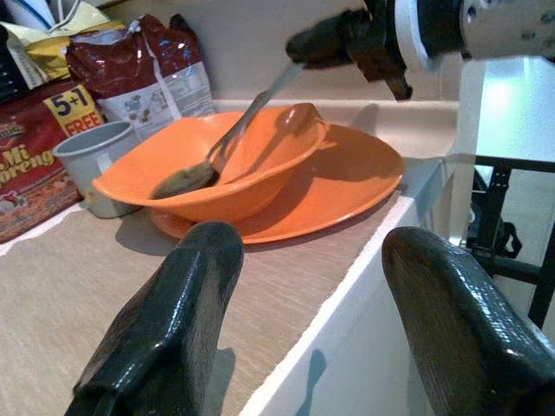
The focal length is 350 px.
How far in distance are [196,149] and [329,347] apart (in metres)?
0.242

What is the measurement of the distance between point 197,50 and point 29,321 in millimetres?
397

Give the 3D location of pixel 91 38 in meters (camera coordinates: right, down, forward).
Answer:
(-0.239, -0.213, 0.443)

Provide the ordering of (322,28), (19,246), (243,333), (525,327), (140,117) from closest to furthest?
(525,327), (243,333), (322,28), (19,246), (140,117)

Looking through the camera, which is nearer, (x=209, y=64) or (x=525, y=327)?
(x=525, y=327)

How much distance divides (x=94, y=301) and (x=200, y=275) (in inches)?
9.28

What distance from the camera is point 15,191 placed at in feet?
1.248

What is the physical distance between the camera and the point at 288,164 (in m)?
0.239

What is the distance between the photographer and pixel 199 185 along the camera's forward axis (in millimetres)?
337

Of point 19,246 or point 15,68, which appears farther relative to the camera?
point 15,68

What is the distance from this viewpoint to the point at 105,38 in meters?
0.442

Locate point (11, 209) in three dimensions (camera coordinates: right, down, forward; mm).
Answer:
(-292, 2, 381)

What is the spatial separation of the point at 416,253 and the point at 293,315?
14.4 cm

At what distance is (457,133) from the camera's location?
0.352m

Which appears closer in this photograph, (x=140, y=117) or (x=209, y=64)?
(x=140, y=117)

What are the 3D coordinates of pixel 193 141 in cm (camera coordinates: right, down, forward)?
(-9.2, -6.9, 37.3)

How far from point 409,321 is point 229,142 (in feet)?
1.027

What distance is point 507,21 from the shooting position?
0.190 m

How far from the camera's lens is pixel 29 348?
0.235m

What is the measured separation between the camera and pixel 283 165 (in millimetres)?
238

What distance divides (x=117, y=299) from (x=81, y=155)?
0.506ft

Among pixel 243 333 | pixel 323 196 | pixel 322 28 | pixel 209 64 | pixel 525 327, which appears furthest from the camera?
pixel 209 64

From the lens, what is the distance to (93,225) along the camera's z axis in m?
0.371
